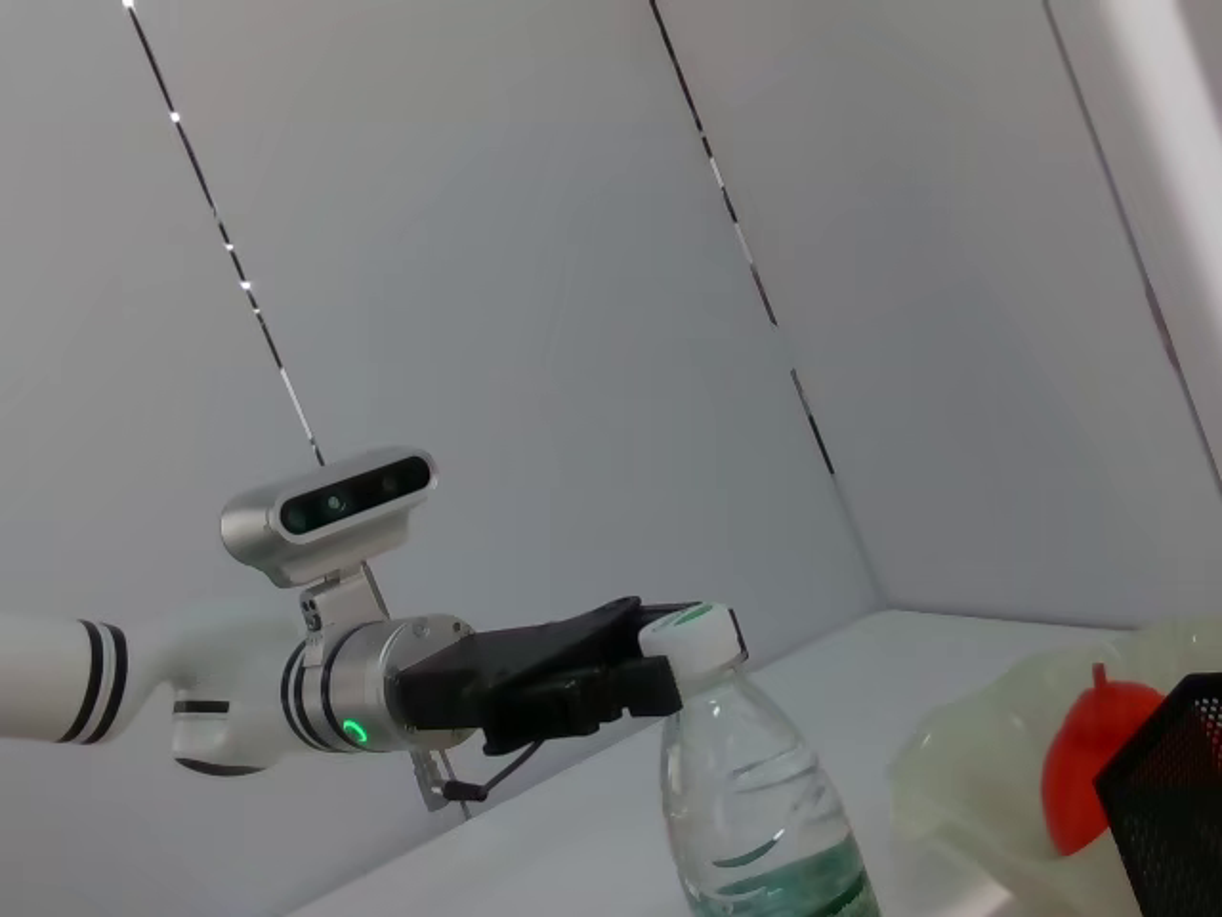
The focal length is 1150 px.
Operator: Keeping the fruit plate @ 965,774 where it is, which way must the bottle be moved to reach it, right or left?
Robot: right
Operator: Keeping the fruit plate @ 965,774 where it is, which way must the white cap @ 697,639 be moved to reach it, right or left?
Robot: right
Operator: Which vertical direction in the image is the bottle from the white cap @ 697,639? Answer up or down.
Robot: down
